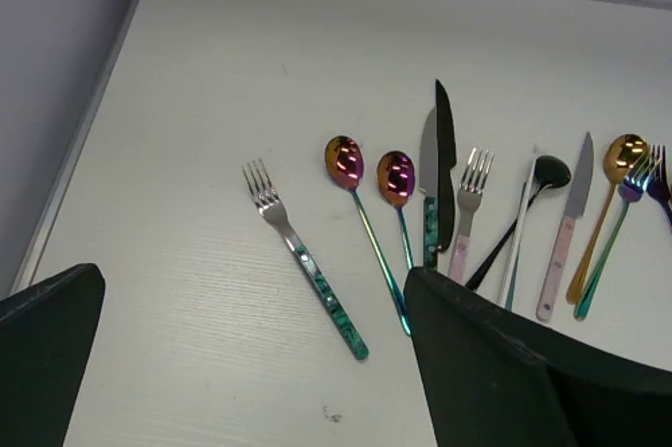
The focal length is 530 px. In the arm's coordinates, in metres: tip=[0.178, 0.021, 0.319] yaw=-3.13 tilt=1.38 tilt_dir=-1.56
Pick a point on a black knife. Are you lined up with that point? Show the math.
Black knife: at (446, 151)
Going straight down, the gripper lands at: (255, 420)
Gap right in the picture ≈ 0.193 m
Gap up in the picture ≈ 0.266 m
Picture right, in the arm's axes = (cos(yaw), sin(yaw)) = (cos(-3.13), sin(-3.13)) = (-1.000, -0.012)
Picture up, in the arm's axes = (-sin(yaw), cos(yaw)) = (0.012, -1.000)
Move = gap right × picture right + gap up × picture up = 0.193 × (-1.000, -0.012) + 0.266 × (0.012, -1.000) = (-0.190, -0.268) m
New position = tip + move = (0.178, 0.021) + (-0.190, -0.268) = (-0.012, -0.247) m
Length of the move = √((-0.190)² + (-0.268)²) = 0.329 m
Lined up (within 0.02 m)? 0.329 ≥ 0.02, so no
